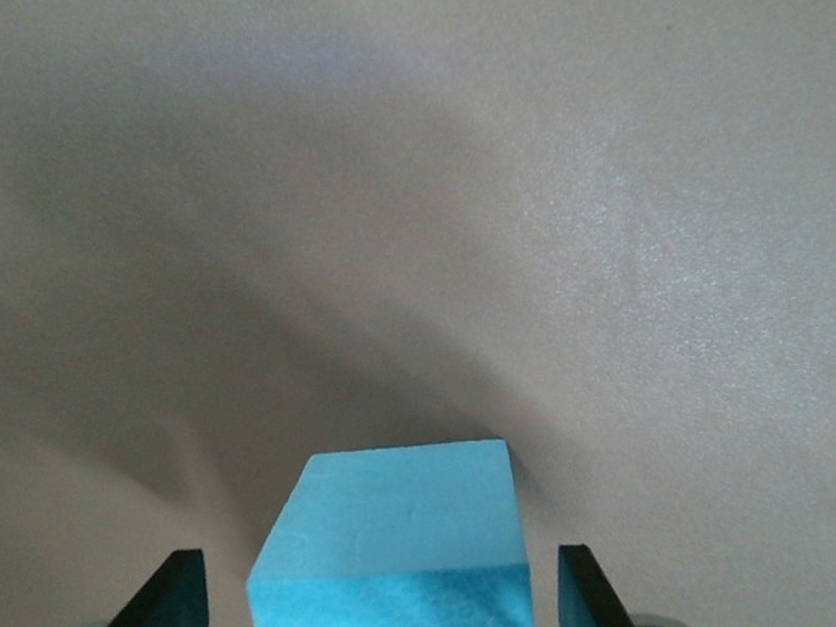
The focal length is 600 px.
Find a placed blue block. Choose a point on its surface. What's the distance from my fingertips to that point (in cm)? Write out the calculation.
Where the fingertips would meet: pixel (383, 555), depth: about 16.4 cm
Placed blue block: pixel (390, 581), depth: about 12.0 cm
Forward = object depth - fingertip depth = 12.0 - 16.4 = -4.4 cm
Right of the fingertips: about 0.4 cm
Down from the fingertips: about -1.1 cm
Distance = sqrt(forward^2 + right^2 + down^2) = sqrt((-4.4)^2 + 0.4^2 + (-1.1)^2) = 4.6 cm
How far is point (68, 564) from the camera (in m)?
0.193
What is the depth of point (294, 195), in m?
0.163
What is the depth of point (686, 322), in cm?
16.6
